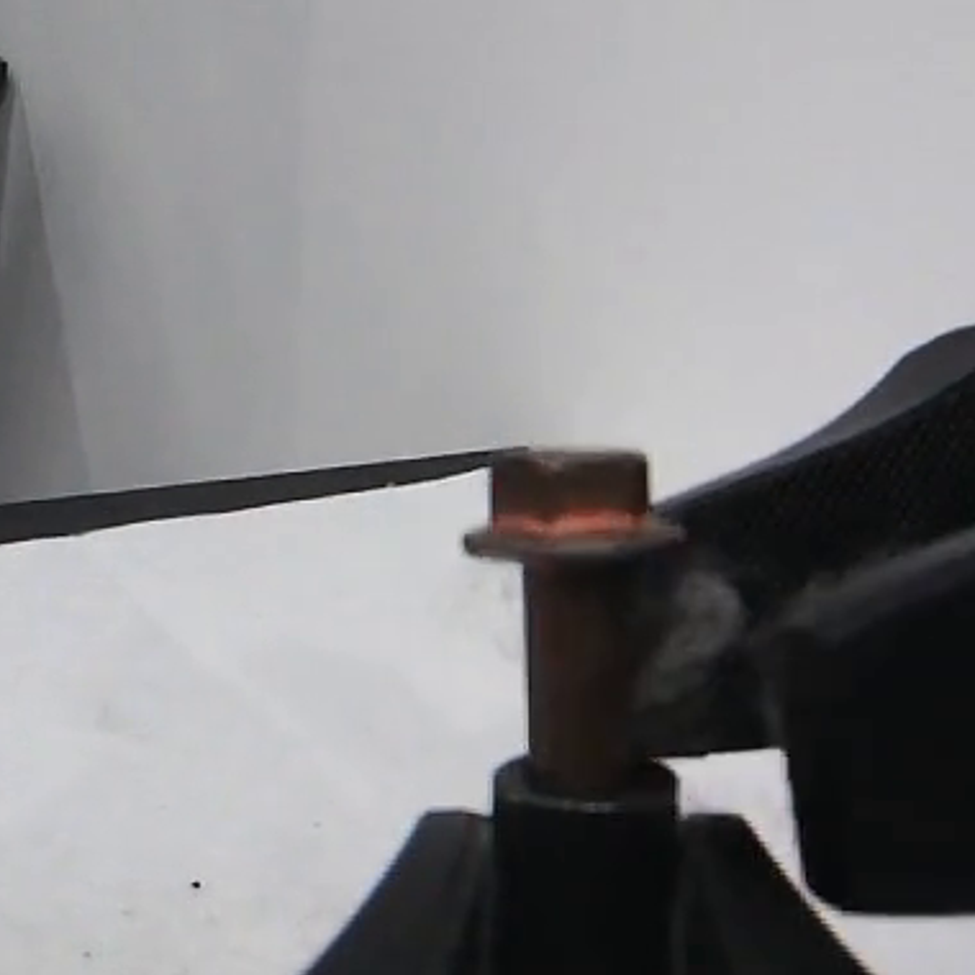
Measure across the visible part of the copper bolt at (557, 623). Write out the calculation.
True span ~ 2.8 cm
Edges: (530, 765), (591, 450)
Apparent span = sqrt((591 - 530)**2 + (765 - 450)**2) = 321 px
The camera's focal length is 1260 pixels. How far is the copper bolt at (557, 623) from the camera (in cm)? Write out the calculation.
Depth = focal length * true span / apparent span = 1260 * 2.8 / 321 = 11.0 cm
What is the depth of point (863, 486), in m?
0.142
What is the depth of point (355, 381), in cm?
105.8
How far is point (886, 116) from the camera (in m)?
0.740
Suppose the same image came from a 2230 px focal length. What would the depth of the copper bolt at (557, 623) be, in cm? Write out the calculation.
Depth = focal length * true span / apparent span = 2230 * 2.8 / 321 = 19.5 cm
